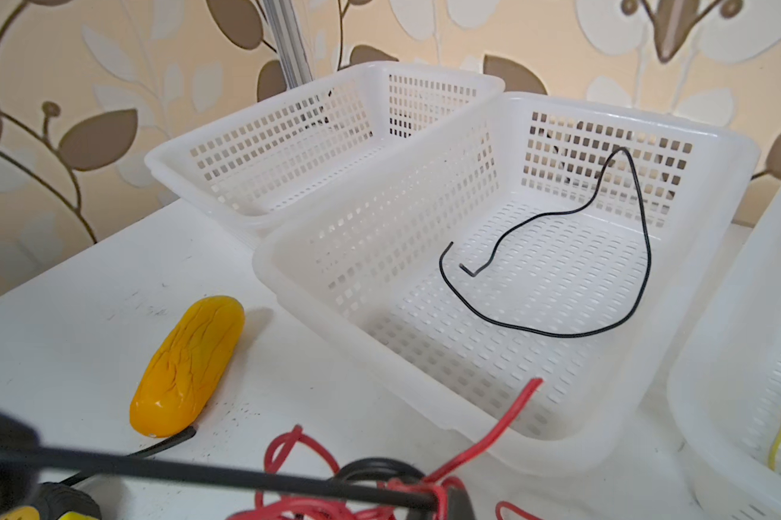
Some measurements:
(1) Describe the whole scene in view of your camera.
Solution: A white table stands against a beige wall with a leaf pattern, and white perforated plastic baskets are set out on it. One basket holds a loop of wire, while an oblong object with dark crack-like lines lies on the table to the left. More wires are tangled together close to the camera at the bottom.
(2) How much space is there between your fingertips and the orange corn-shaped toy located at (191, 363)? Give it in centimetres. Leave out the unit.
Solution: 29.0
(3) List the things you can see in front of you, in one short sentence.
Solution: I can see white plastic baskets, black and red wires, a yellow-orange oblong object and leaf-patterned wallpaper.
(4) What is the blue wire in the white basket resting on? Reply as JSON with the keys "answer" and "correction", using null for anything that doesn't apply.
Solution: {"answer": null, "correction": "There is no blue wire in the basket; the wire in it is black."}
